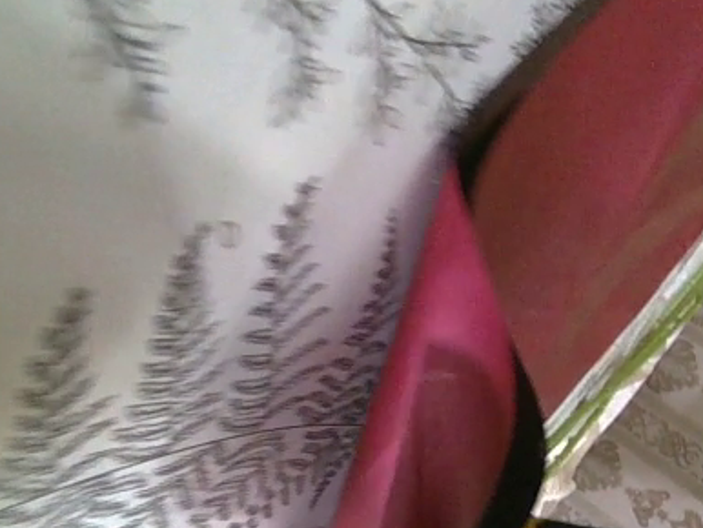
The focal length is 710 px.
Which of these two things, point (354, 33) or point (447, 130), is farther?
point (447, 130)

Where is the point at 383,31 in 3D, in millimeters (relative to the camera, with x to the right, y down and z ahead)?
(4, -31, 98)

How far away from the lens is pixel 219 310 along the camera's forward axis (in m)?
0.10

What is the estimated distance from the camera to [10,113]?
0.06 m

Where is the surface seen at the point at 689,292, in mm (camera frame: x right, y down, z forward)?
(248, 21, 521)

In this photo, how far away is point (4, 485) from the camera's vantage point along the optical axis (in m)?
0.09

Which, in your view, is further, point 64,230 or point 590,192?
point 590,192

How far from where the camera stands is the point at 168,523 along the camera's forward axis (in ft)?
0.42

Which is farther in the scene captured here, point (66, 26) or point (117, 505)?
point (117, 505)

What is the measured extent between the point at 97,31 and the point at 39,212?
0.061 feet

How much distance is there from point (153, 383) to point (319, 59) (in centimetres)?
5.1

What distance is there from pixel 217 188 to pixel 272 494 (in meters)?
0.10

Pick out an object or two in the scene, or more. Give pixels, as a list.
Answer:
- curled paper (438, 425)

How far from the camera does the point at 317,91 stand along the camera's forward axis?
0.10 m

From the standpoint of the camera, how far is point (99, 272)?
8.2 cm

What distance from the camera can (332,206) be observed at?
11.2 cm

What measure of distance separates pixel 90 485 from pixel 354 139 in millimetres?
65

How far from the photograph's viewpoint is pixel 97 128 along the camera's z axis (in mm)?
71
